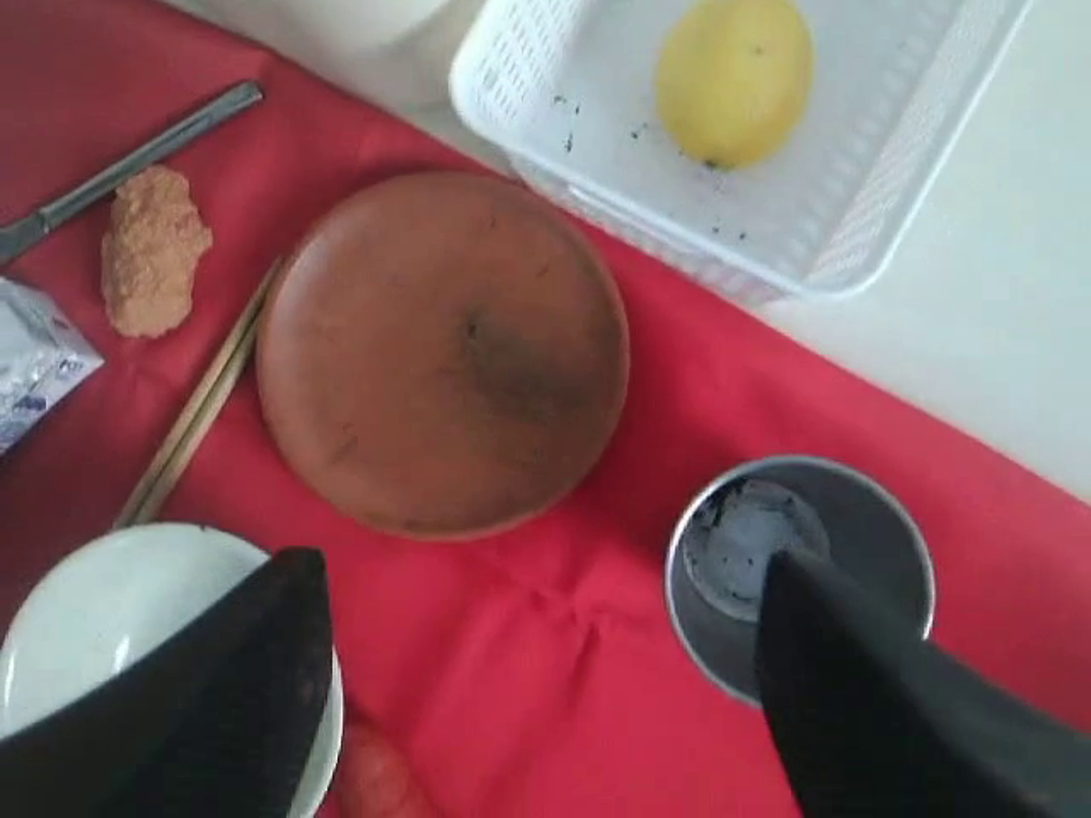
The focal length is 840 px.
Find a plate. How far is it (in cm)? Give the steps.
Position in the image: (444, 350)
Endpoints: (320, 497), (565, 222)
Size in the image = sqrt((565 - 320)^2 + (497 - 222)^2) = 368 px
Physical size: about 14.6 cm
Distance = focal length * physical size / size in the image = 840 * 14.6 / 368 = 33.3 cm
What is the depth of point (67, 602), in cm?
31.0
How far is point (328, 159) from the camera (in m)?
0.356
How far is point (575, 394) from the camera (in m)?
0.332
